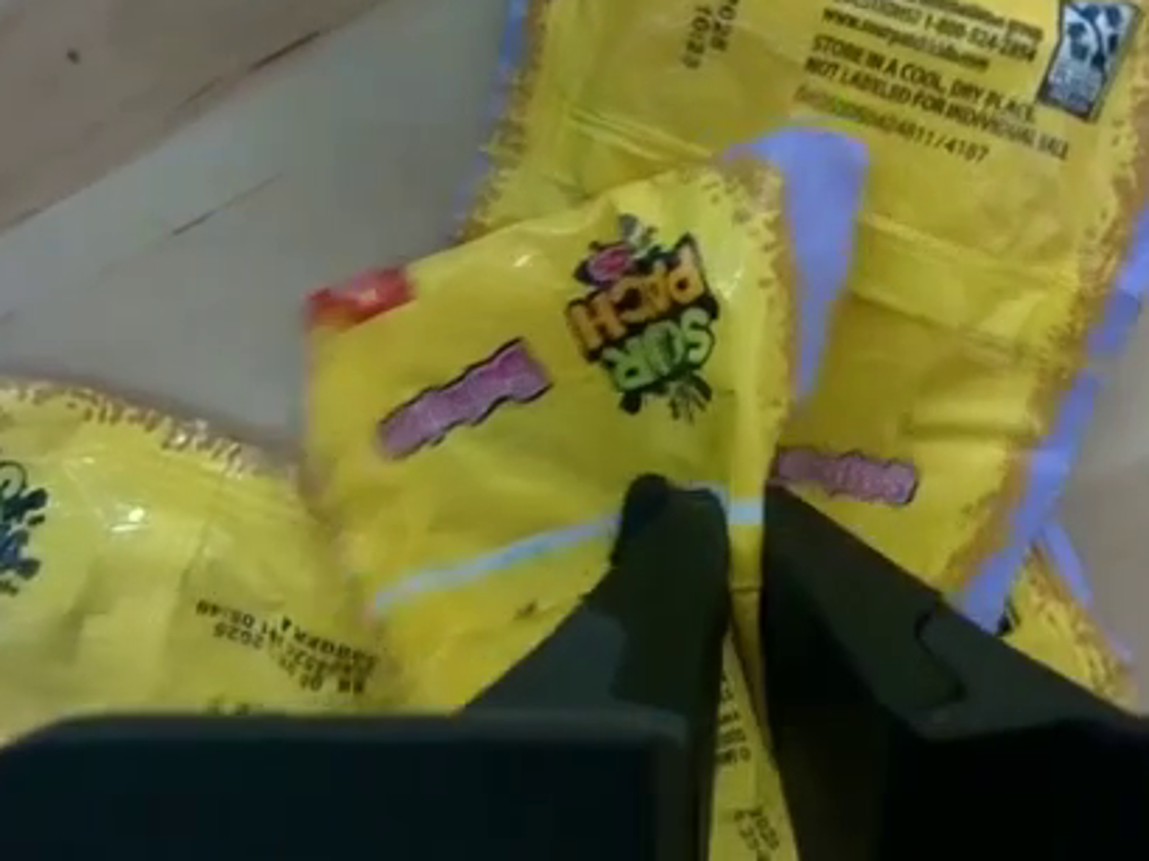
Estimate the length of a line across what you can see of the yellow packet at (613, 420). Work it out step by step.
Real size ≈ 5.9 cm
Edges: (333, 519), (819, 349)
Apparent size = √((819 - 333)² + (519 - 349)²) = 515 px
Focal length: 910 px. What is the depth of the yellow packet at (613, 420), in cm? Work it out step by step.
Distance = focal length × real size / apparent size = 910 × 5.9 / 515 = 10.4 cm
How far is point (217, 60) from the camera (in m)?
0.109
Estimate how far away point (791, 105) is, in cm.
10.2
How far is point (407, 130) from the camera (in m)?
0.110
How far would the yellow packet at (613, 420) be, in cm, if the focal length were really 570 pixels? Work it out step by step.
Distance = focal length × real size / apparent size = 570 × 5.9 / 515 = 6.5 cm
